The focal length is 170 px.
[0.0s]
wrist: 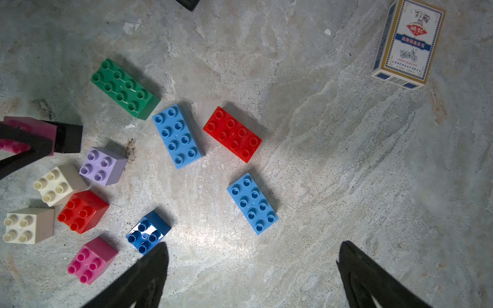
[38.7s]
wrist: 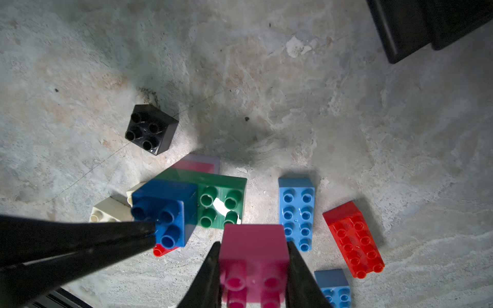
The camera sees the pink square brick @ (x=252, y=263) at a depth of 3 inches.
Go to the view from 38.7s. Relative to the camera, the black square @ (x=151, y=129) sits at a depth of 6 inches.
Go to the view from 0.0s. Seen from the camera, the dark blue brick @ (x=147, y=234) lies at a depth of 8 inches.
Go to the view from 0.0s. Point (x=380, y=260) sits 9 inches from the camera.
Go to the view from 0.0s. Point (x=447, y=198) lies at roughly 9 inches from the camera.
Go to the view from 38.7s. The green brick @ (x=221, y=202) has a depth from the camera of 5 inches.
